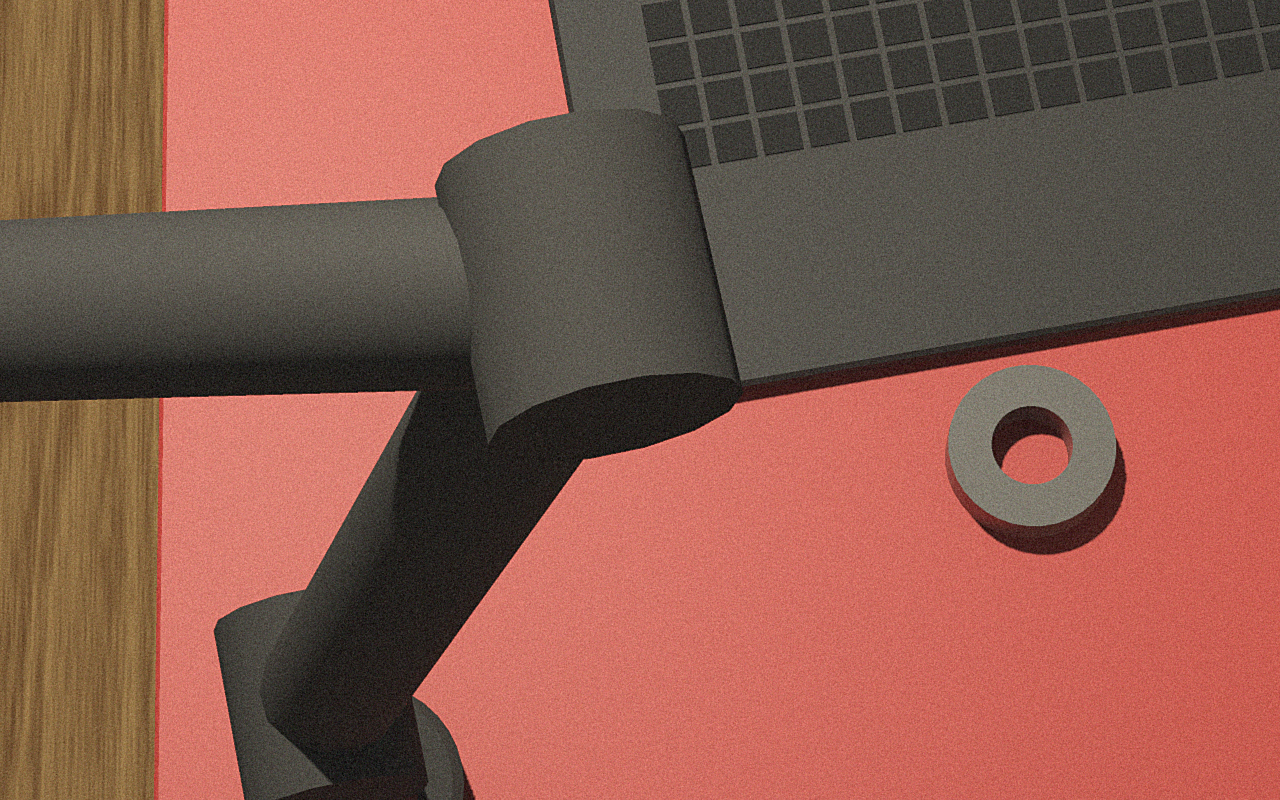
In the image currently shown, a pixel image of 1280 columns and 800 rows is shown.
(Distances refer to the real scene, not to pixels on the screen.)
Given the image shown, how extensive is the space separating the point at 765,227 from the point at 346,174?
0.567 ft

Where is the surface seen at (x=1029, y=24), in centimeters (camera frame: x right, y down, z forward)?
(15.9, -15.3, 149.2)

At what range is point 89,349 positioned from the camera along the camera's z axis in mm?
917

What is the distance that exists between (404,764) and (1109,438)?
0.355 metres

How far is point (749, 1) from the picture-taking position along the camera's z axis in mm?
1495

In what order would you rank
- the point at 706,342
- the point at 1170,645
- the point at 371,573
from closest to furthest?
the point at 706,342
the point at 371,573
the point at 1170,645

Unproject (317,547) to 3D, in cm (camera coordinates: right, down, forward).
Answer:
(-12.8, 5.8, 144.5)

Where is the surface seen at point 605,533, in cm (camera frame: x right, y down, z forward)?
(-1.4, 5.3, 144.5)

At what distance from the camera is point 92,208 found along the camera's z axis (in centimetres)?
239.7

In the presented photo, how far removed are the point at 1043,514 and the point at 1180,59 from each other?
0.203 meters

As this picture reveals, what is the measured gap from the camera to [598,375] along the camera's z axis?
33.11 inches

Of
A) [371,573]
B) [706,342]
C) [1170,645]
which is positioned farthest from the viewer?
[1170,645]

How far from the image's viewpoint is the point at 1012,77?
148.5 cm

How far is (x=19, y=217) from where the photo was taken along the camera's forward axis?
7.861ft

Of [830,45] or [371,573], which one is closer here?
[371,573]

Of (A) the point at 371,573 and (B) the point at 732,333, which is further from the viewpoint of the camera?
(B) the point at 732,333

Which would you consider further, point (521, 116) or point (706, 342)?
point (521, 116)

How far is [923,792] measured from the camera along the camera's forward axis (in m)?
1.414

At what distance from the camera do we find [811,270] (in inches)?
57.60

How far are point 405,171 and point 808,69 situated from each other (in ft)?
0.555

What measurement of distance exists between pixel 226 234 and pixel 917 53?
63.1 centimetres

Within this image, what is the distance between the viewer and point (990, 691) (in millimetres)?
1425

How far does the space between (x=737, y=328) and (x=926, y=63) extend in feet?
0.449
